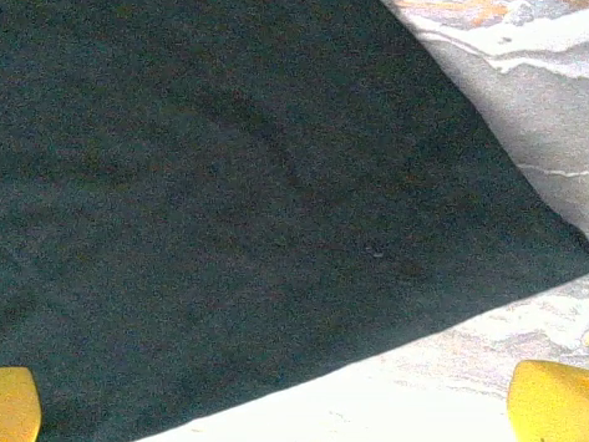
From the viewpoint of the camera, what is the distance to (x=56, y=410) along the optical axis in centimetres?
33.1

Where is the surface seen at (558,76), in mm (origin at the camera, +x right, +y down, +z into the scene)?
(65, -36, 121)

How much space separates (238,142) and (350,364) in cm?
9.6

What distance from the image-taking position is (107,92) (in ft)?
0.603

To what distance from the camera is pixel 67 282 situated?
25.6 cm

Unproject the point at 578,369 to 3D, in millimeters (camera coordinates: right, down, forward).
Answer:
(50, 26, 90)

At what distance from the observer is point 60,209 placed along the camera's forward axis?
23.1 centimetres

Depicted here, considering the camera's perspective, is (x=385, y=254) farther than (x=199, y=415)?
No

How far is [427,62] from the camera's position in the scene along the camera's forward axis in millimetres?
131

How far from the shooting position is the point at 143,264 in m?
0.223

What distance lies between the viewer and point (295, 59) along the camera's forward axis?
0.146m

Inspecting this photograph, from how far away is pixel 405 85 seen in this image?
13.6 cm

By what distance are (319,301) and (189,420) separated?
0.128 meters

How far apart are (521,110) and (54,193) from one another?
20.1 cm

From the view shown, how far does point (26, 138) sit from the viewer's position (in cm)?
21.7

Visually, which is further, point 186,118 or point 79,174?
point 79,174

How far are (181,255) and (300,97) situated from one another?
9.4 cm

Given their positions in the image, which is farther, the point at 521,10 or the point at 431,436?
the point at 431,436

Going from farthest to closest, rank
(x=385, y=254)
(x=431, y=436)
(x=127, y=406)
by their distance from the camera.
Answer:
(x=127, y=406) → (x=431, y=436) → (x=385, y=254)

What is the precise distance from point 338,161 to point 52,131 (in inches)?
5.21

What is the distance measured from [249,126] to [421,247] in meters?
0.069

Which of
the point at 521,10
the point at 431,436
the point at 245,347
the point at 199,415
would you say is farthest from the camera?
the point at 199,415

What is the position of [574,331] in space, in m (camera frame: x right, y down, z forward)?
(0.083, 0.033, 0.150)
